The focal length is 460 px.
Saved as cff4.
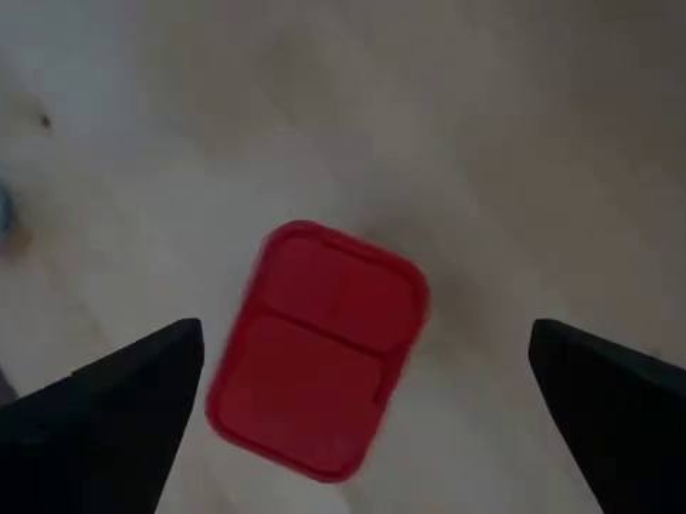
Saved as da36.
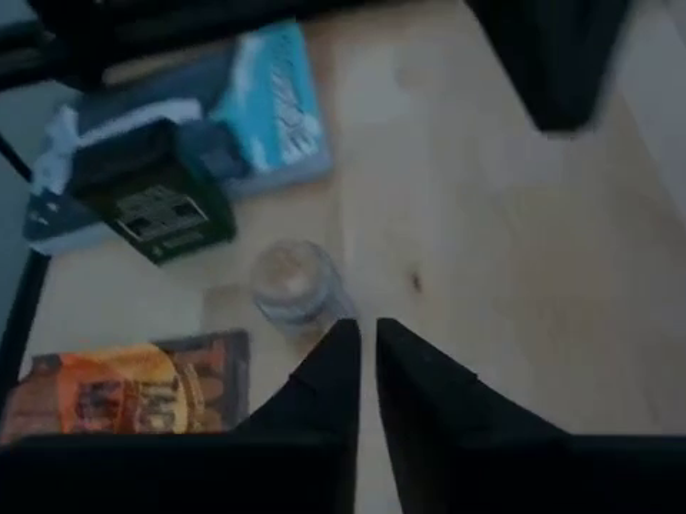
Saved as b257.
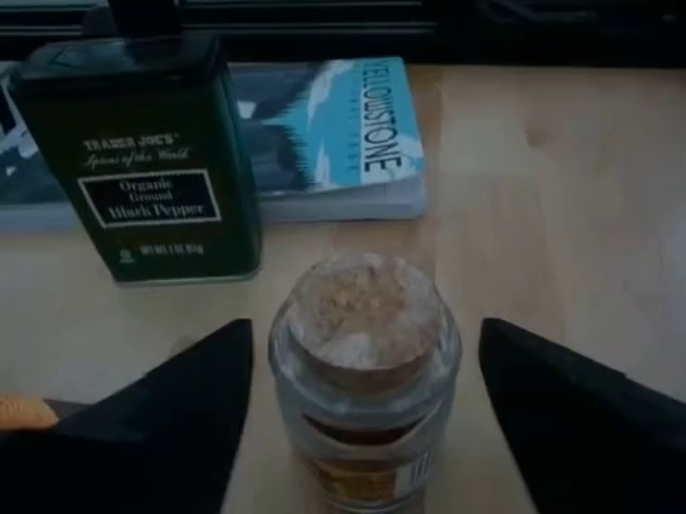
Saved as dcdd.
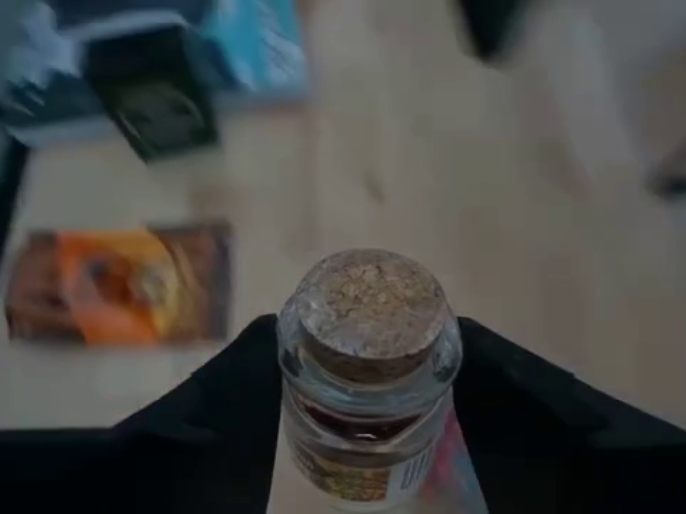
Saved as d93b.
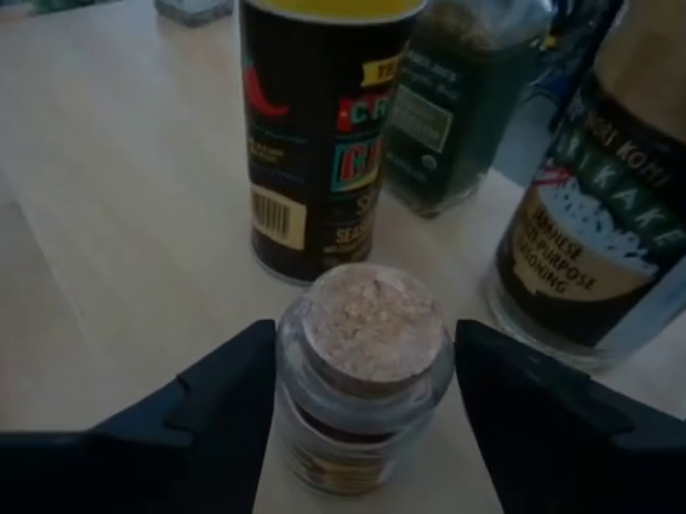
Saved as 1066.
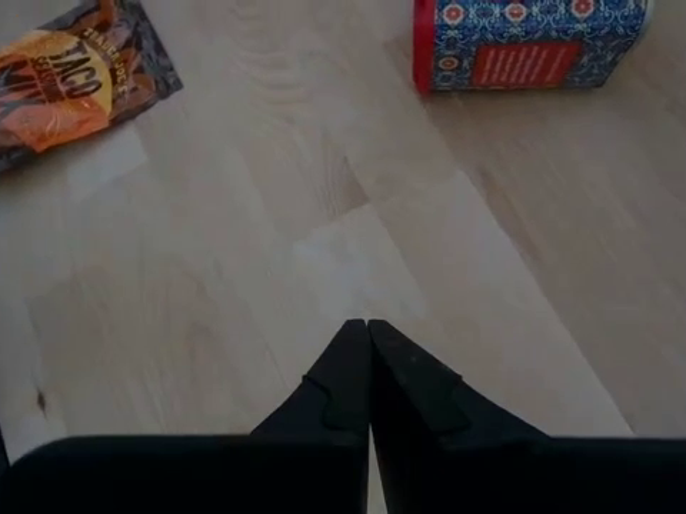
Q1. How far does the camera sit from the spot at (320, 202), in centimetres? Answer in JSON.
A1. {"result_cm": 21.5}

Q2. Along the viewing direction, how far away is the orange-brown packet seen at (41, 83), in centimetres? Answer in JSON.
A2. {"result_cm": 23.4}

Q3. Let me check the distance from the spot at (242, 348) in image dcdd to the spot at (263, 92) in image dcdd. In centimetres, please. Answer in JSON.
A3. {"result_cm": 27.6}

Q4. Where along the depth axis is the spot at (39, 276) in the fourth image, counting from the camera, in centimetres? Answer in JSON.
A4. {"result_cm": 25.4}

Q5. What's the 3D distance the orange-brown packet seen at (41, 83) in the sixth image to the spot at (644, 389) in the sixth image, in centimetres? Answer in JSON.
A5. {"result_cm": 31.2}

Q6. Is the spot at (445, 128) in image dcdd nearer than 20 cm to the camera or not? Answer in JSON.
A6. {"result": false}

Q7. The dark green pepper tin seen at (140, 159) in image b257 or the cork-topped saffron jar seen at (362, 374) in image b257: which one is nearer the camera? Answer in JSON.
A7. {"result": "cork-topped saffron jar"}

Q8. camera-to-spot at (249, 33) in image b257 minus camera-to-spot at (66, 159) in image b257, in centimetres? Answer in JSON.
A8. {"result_cm": 18.2}

